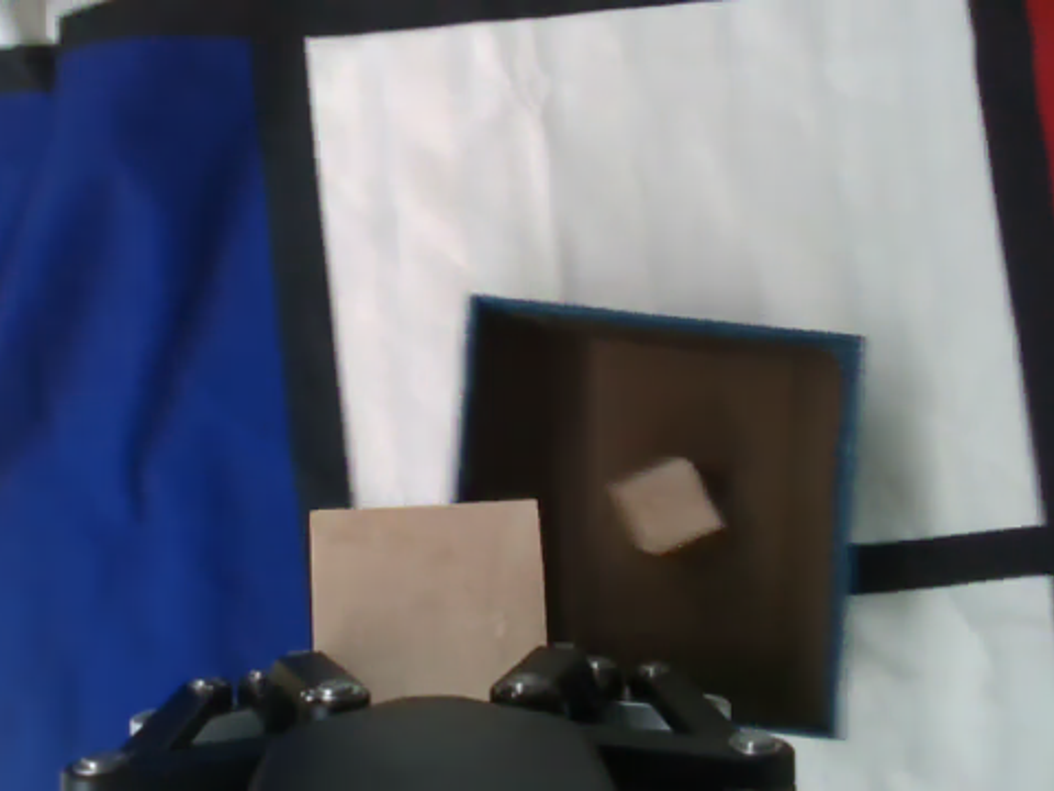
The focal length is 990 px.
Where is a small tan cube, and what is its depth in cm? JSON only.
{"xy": [664, 497], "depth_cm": 40.0}
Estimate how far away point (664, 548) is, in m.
0.401
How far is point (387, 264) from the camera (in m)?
0.438
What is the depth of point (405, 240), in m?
0.438
